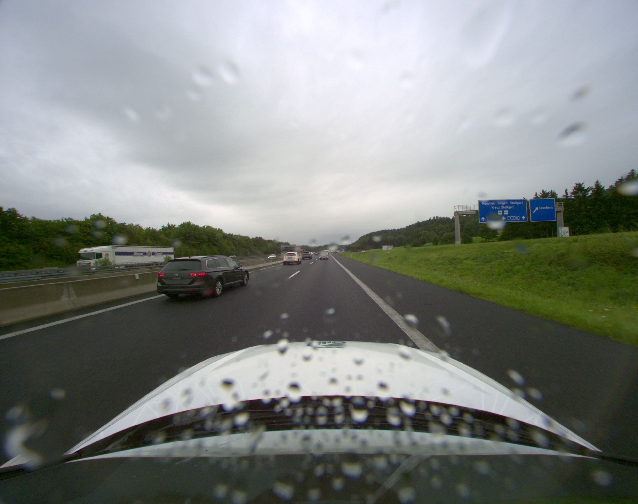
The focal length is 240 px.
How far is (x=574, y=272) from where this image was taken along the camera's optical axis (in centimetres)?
886

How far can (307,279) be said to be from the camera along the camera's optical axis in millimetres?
12986

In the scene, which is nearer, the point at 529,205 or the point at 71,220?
the point at 529,205

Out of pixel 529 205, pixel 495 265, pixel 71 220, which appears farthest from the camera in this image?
pixel 71 220

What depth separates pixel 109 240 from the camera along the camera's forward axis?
184ft

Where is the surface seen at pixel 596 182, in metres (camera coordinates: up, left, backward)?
(17.23, -69.87, -61.16)

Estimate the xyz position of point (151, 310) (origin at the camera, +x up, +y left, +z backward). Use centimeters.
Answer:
(-162, 468, -652)

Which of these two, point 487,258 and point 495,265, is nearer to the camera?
point 495,265

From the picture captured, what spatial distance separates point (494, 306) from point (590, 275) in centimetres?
493

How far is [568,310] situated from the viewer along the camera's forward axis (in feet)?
18.1

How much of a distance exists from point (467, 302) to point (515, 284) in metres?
4.45

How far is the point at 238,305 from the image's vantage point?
23.3 ft

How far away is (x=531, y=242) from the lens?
17.0 metres

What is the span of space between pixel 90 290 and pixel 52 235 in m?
65.4

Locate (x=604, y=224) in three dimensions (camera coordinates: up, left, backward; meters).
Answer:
(6.29, -69.29, -58.94)

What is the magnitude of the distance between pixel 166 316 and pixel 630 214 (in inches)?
3562

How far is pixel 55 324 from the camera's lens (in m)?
5.35

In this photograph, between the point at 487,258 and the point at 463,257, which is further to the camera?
the point at 463,257

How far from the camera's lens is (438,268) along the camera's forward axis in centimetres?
1766

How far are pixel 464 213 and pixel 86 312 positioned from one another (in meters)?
47.7

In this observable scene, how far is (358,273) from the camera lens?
53.9 ft

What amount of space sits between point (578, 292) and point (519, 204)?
44319 millimetres

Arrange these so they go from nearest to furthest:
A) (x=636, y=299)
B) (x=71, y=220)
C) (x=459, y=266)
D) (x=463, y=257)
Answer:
(x=636, y=299)
(x=459, y=266)
(x=463, y=257)
(x=71, y=220)
